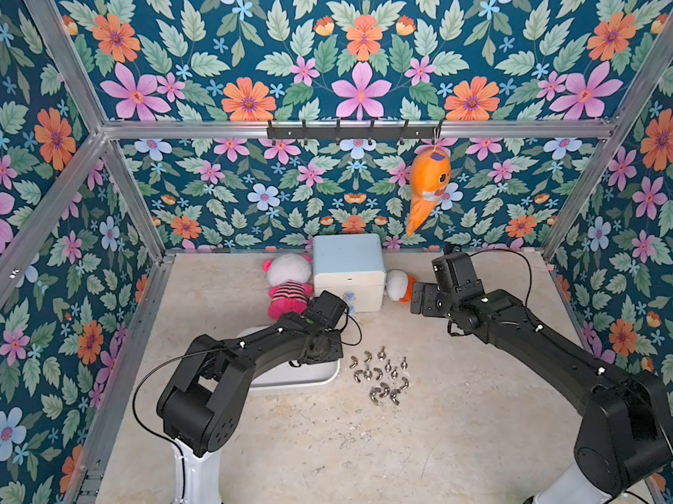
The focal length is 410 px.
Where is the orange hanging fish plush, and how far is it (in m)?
(431, 164), 0.935 m
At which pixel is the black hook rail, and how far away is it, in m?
(405, 133), 0.934 m
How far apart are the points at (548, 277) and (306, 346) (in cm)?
84.5
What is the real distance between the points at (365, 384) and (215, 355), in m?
0.487
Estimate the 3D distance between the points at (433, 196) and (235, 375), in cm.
69.4
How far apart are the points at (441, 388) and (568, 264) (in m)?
0.569
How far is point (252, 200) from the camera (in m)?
1.121
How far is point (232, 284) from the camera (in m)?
1.151
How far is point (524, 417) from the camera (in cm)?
91.1
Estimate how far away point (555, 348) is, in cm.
53.8
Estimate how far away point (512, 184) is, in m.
1.090
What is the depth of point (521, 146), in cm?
100.7
